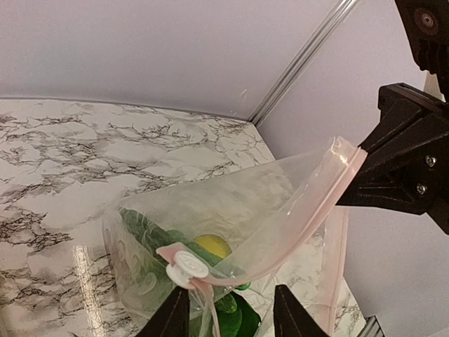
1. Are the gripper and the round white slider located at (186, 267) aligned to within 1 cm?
No
